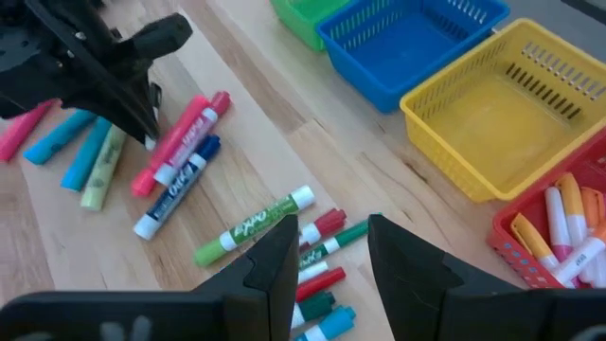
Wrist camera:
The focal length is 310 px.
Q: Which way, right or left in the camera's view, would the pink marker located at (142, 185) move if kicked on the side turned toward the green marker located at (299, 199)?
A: left
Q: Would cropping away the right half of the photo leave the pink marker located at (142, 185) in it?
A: yes
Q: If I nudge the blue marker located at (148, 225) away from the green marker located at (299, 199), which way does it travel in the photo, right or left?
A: left
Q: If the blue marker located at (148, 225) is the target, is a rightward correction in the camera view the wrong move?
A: yes
